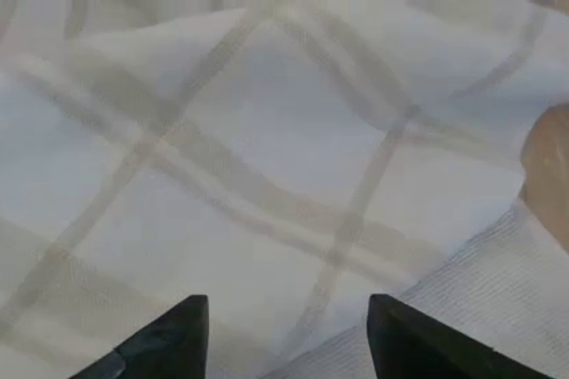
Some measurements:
[request] How far must the end effector travel sideways and vertically to aim directly at the cloth at column 254, row 155 in mm?
[reply] 9 to the left, 29 up
[request] Is the gripper going to be short of the cloth at column 254, row 155 even after moving 150 mm in the direction it points?
[reply] nope
